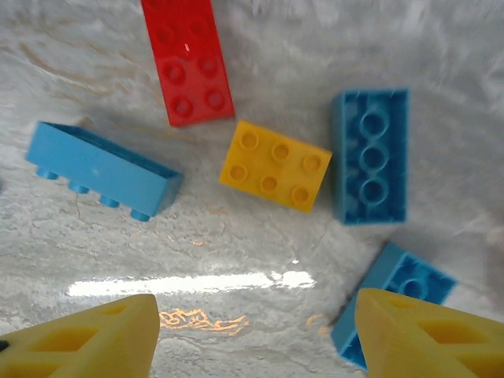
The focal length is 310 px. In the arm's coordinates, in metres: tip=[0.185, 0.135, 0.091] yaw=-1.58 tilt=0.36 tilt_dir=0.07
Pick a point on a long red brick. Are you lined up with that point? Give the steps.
Long red brick: at (187, 62)
Where the gripper would land: (259, 241)
Error right in the image ≈ -0.031 m
Error up in the image ≈ 0.091 m
Image right, in the arm's axes = (cos(yaw), sin(yaw)) = (cos(-1.58), sin(-1.58)) = (-0.009, -1.000)
Image up, in the arm's axes = (-sin(yaw), cos(yaw)) = (1.000, -0.009)
Move = error right × image right + error up × image up = -0.031 × (-0.009, -1.000) + 0.091 × (1.000, -0.009) = (0.091, 0.030) m
Target = tip + move = (0.185, 0.135) + (0.091, 0.030) = (0.276, 0.165) m
Distance to move = √(0.091² + 0.030²) = 0.096 m
Lined up (within 0.02 m)? 0.096 ≥ 0.02, so no
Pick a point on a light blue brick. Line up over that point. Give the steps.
Light blue brick: at (103, 170)
Where the gripper would land: (259, 241)
Error right in the image ≈ -0.068 m
Error up in the image ≈ 0.042 m
Image right, in the arm's axes = (cos(yaw), sin(yaw)) = (cos(-1.58), sin(-1.58)) = (-0.009, -1.000)
Image up, in the arm's axes = (-sin(yaw), cos(yaw)) = (1.000, -0.009)
Move = error right × image right + error up × image up = -0.068 × (-0.009, -1.000) + 0.042 × (1.000, -0.009) = (0.043, 0.068) m
Target = tip + move = (0.185, 0.135) + (0.043, 0.068) = (0.228, 0.203) m
Distance to move = √(0.043² + 0.068²) = 0.080 m
Lined up already (within 0.02 m)? 0.080 ≥ 0.02, so no
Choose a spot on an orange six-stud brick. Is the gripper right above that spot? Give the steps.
Orange six-stud brick: at (276, 165)
Where the gripper would land: (259, 241)
Error right in the image ≈ 0.010 m
Error up in the image ≈ 0.042 m
Image right, in the arm's axes = (cos(yaw), sin(yaw)) = (cos(-1.58), sin(-1.58)) = (-0.009, -1.000)
Image up, in the arm's axes = (-sin(yaw), cos(yaw)) = (1.000, -0.009)
Move = error right × image right + error up × image up = 0.010 × (-0.009, -1.000) + 0.042 × (1.000, -0.009) = (0.042, -0.010) m
Target = tip + move = (0.185, 0.135) + (0.042, -0.010) = (0.227, 0.125) m
Distance to move = √(0.042² + (-0.010)²) = 0.043 m
Lined up (within 0.02 m)? 0.043 ≥ 0.02, so no
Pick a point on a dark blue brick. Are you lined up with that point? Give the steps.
Dark blue brick: at (370, 154)
Where the gripper would land: (259, 241)
Error right in the image ≈ 0.056 m
Error up in the image ≈ 0.048 m
Image right, in the arm's axes = (cos(yaw), sin(yaw)) = (cos(-1.58), sin(-1.58)) = (-0.009, -1.000)
Image up, in the arm's axes = (-sin(yaw), cos(yaw)) = (1.000, -0.009)
Move = error right × image right + error up × image up = 0.056 × (-0.009, -1.000) + 0.048 × (1.000, -0.009) = (0.047, -0.056) m
Target = tip + move = (0.185, 0.135) + (0.047, -0.056) = (0.232, 0.079) m
Distance to move = √(0.047² + (-0.056)²) = 0.073 m
Lined up (within 0.02 m)? 0.073 ≥ 0.02, so no
